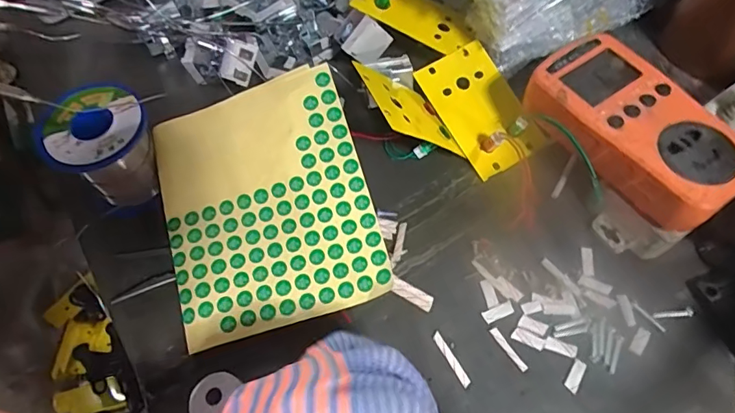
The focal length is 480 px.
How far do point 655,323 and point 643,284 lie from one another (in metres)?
0.025

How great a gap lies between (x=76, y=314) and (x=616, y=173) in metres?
1.060

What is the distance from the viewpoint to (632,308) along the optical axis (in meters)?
0.291

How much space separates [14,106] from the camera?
152.1 centimetres

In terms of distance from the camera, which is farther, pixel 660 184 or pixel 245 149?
pixel 245 149

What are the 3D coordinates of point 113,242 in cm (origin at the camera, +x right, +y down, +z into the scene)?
(-17.4, 2.5, 32.9)

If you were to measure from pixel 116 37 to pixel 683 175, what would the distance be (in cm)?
43.0

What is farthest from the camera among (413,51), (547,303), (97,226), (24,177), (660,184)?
(24,177)

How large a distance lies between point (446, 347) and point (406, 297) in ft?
0.126

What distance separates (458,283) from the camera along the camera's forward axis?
11.95 inches

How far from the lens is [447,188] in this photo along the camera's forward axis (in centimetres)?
33.9

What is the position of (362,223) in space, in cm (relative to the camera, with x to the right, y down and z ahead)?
(-0.3, 1.0, 29.4)

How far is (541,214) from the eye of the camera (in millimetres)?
323

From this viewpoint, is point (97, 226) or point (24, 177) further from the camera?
point (24, 177)

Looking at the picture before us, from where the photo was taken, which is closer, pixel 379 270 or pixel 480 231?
pixel 379 270

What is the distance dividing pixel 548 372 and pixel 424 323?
7.5 centimetres

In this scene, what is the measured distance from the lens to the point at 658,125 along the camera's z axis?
275mm

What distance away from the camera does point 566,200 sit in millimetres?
329

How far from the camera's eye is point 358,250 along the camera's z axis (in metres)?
0.290

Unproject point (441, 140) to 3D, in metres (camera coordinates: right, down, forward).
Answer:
(0.050, -0.045, 0.329)

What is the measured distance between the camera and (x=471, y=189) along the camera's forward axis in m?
0.340

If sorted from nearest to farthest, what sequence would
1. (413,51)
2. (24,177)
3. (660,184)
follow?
(660,184) < (413,51) < (24,177)

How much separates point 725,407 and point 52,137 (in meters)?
0.422
